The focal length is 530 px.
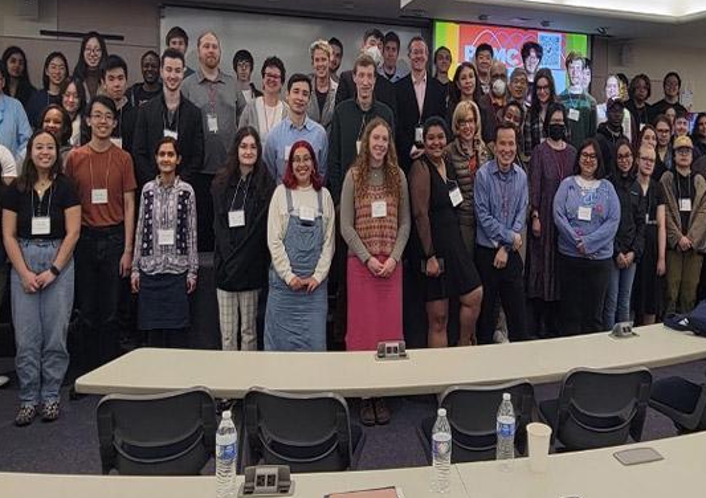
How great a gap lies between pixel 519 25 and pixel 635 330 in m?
5.95

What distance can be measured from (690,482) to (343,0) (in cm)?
626

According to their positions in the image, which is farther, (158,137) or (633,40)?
(633,40)

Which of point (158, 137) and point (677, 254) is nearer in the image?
point (158, 137)

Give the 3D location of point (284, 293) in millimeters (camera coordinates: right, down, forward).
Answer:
(-422, 260, 3217)

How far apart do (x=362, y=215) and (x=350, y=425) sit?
5.02 ft

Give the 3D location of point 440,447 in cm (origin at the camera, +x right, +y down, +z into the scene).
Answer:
(25, 57, 164)

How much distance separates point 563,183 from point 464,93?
1.08m

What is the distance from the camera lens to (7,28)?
6.16 metres

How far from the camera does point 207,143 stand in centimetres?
428

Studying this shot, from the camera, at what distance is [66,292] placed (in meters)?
3.18

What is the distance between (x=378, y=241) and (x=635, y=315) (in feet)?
10.1

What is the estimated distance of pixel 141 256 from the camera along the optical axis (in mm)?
3361

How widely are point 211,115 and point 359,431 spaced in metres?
2.95

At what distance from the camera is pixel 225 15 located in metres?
6.76

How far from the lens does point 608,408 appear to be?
236 centimetres

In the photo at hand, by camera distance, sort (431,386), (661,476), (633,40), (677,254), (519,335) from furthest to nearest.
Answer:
(633,40), (677,254), (519,335), (431,386), (661,476)

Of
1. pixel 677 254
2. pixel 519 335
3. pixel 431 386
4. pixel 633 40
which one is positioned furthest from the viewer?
pixel 633 40

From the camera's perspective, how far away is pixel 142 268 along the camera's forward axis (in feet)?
11.0

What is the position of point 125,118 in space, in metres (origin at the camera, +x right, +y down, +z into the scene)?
(-1.87, -1.07, 4.17)

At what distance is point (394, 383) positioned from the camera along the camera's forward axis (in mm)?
2266

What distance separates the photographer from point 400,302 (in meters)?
3.42

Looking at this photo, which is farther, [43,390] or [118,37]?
[118,37]
